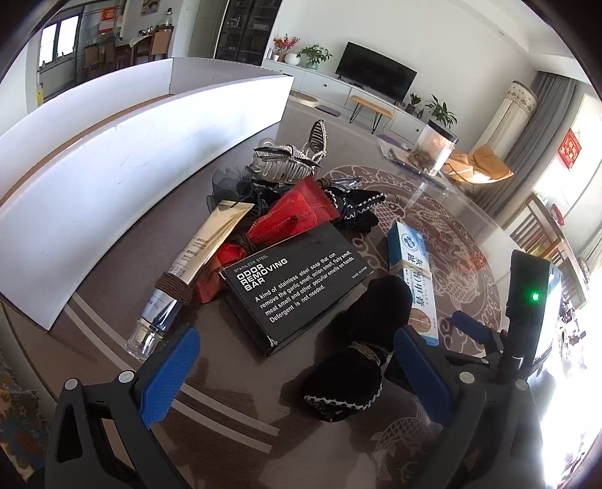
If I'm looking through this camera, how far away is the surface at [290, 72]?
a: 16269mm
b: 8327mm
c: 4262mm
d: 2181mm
d
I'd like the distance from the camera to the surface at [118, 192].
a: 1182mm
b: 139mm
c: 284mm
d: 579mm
b
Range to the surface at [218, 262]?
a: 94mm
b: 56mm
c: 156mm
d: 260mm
c
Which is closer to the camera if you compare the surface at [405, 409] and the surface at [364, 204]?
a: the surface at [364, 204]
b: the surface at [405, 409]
b
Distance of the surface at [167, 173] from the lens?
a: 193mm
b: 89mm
a
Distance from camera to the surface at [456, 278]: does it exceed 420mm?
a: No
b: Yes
a
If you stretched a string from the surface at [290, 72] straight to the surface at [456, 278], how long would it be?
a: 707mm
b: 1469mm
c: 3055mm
c
